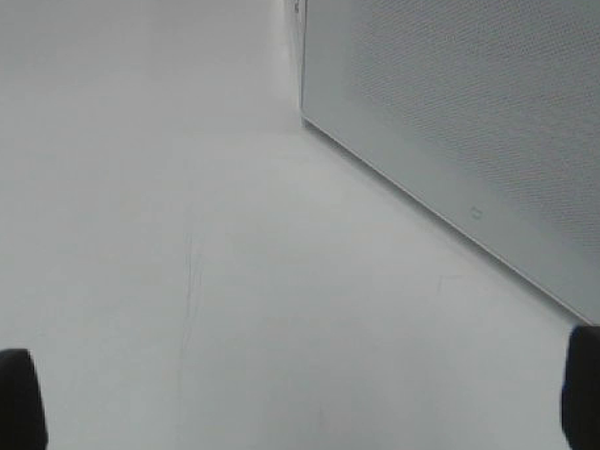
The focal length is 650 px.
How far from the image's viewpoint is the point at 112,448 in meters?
0.36

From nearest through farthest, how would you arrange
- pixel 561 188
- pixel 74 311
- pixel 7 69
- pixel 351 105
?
pixel 561 188, pixel 74 311, pixel 351 105, pixel 7 69

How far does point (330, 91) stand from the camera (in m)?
0.50

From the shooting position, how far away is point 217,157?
0.52 m

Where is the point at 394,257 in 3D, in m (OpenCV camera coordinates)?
(0.065, 0.022, 0.447)

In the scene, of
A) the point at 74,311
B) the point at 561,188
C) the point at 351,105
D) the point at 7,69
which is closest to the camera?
the point at 561,188

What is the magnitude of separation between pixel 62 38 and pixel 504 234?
0.45m

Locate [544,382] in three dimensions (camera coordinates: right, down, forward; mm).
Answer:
(144, 93, 384)

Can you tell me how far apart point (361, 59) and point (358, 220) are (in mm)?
113

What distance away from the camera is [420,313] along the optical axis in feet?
1.36

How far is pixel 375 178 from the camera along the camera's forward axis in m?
0.50

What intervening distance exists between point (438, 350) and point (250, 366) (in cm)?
11.5

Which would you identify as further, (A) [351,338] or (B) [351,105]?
(B) [351,105]

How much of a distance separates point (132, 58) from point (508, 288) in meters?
0.40

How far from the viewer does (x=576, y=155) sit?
34.6 centimetres

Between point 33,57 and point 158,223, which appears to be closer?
point 158,223

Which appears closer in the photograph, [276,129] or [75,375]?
[75,375]

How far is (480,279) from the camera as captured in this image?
43.4cm

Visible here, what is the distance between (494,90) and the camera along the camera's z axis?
0.37m

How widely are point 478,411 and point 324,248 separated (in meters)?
0.15

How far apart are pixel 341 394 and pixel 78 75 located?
386 mm

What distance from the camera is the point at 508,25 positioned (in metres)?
0.34

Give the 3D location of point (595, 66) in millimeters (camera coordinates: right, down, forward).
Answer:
(142, -76, 314)
